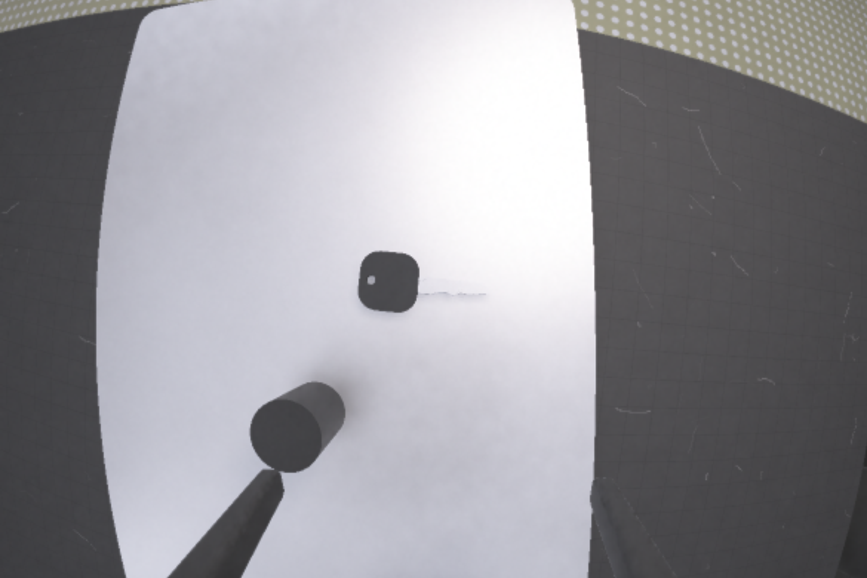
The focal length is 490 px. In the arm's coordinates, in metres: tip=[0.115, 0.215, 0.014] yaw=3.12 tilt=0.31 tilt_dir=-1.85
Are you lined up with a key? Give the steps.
Key: at (403, 282)
Where the gripper would land: (431, 431)
Gap right in the image ≈ -0.012 m
Gap up in the image ≈ 0.067 m
Image right, in the arm's axes = (cos(yaw), sin(yaw)) = (cos(3.12), sin(3.12)) = (-1.000, 0.022)
Image up, in the arm's axes = (-sin(yaw), cos(yaw)) = (-0.022, -1.000)
Move = gap right * image right + gap up * image up = -0.012 * (-1.000, 0.022) + 0.067 * (-0.022, -1.000) = (0.011, -0.067) m
Target = tip + move = (0.115, 0.215) + (0.011, -0.067) = (0.126, 0.148) m
Length of the move = sqrt(0.011^2 + (-0.067)^2) = 0.068 m
Lined up (within 0.02 m)? 0.068 >= 0.02, so no
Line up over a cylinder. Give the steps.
Cylinder: at (297, 426)
Where the gripper would land: (431, 431)
Gap right in the image ≈ -0.048 m
Gap up in the image ≈ 0.012 m
Image right, in the arm's axes = (cos(yaw), sin(yaw)) = (cos(3.12), sin(3.12)) = (-1.000, 0.022)
Image up, in the arm's axes = (-sin(yaw), cos(yaw)) = (-0.022, -1.000)
Move = gap right * image right + gap up * image up = -0.048 * (-1.000, 0.022) + 0.012 * (-0.022, -1.000) = (0.048, -0.013) m
Target = tip + move = (0.115, 0.215) + (0.048, -0.013) = (0.163, 0.202) m
Length of the move = sqrt(0.048^2 + (-0.013)^2) = 0.050 m
Lined up already (within 0.02 m)? 0.050 >= 0.02, so no
